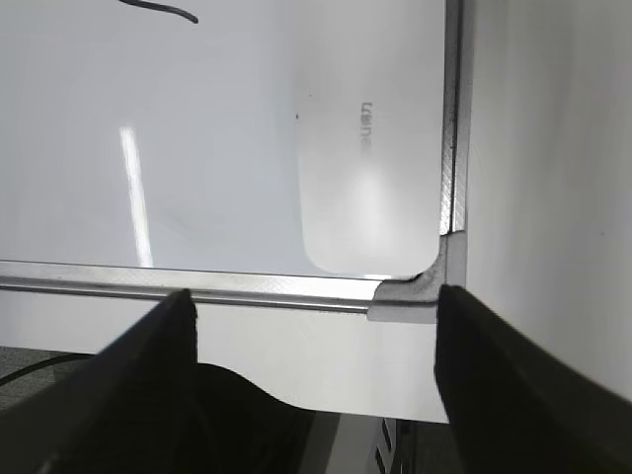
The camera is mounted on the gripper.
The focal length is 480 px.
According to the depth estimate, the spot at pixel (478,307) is 10.3 centimetres from the camera.
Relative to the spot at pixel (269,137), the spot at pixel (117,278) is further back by 3.8 centimetres.
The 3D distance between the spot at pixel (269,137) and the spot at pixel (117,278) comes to 12.5 centimetres.
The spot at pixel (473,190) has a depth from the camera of 24.1 centimetres.
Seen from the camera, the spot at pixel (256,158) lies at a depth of 24.9 centimetres.
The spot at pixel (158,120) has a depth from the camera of 25.5 centimetres.
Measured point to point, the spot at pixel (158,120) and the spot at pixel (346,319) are 14.8 centimetres apart.
